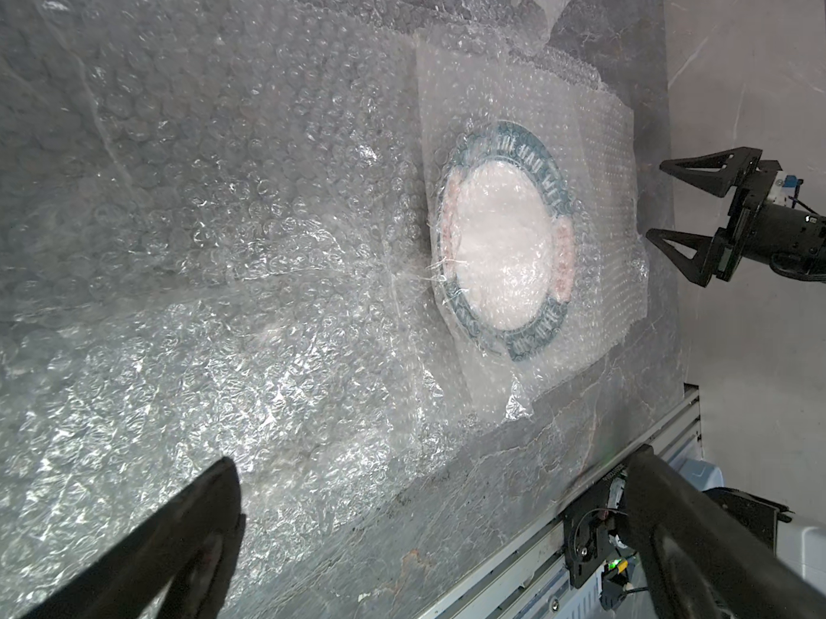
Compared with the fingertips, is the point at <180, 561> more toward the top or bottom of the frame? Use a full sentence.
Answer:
The point at <180, 561> is nearer the bottom of the frame than the fingertips.
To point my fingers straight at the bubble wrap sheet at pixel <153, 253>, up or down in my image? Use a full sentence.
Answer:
In this camera frame, the fingers aim at the bubble wrap sheet at pixel <153, 253> once they move up.
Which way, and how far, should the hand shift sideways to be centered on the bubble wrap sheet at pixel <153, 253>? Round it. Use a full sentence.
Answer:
Centering the tool tip on the bubble wrap sheet at pixel <153, 253> calls for a sideways translation of 13 centimetres to the left.
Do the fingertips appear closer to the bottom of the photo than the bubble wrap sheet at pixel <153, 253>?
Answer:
Yes.
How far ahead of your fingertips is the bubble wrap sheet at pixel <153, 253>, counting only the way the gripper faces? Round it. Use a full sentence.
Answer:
Projected onto the approach axis, the distance from the fingertips to the bubble wrap sheet at pixel <153, 253> comes to 10 centimetres.
